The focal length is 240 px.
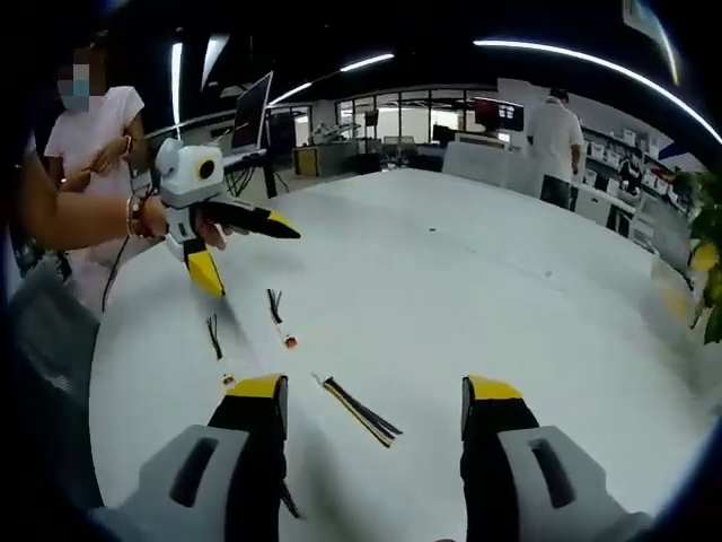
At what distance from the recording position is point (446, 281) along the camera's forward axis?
0.275 meters

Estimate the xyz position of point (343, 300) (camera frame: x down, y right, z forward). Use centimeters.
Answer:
(2.7, -2.7, 25.1)

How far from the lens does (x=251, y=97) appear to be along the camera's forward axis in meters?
0.535

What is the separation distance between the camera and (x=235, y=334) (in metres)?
0.207

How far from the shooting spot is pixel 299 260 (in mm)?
327

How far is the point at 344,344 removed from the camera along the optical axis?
20.1 centimetres

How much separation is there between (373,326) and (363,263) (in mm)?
115

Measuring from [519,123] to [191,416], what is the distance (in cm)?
347.6

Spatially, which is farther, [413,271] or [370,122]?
[370,122]

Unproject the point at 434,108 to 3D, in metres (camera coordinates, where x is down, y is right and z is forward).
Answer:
(-4.032, 1.585, 4.593)

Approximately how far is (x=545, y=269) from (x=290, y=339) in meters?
0.360

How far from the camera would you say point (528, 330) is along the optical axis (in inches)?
7.89

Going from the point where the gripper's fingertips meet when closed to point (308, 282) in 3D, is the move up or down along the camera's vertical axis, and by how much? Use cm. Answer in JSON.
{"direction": "up", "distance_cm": 4.7}

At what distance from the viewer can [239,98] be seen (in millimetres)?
615

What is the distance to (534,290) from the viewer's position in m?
0.252

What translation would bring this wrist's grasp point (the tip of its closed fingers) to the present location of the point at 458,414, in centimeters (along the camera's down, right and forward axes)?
(4.3, 5.2, 1.2)

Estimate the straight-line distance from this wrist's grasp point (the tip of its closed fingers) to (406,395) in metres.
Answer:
0.047

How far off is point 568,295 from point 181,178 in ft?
1.591

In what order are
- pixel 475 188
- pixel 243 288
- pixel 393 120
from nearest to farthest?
pixel 243 288, pixel 475 188, pixel 393 120

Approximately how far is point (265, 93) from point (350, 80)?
6104mm

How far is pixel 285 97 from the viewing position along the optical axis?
470.1 cm

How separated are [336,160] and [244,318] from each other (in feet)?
17.000

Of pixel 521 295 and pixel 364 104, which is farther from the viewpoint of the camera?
pixel 364 104

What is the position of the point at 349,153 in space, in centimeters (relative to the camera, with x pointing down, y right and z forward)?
(-274.0, -45.1, 483.0)

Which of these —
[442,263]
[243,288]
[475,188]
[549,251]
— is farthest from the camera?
[475,188]

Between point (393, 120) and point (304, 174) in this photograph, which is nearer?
point (304, 174)

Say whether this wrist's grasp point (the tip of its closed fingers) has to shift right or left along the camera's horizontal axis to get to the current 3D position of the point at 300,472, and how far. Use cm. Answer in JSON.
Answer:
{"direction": "left", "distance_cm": 5.4}
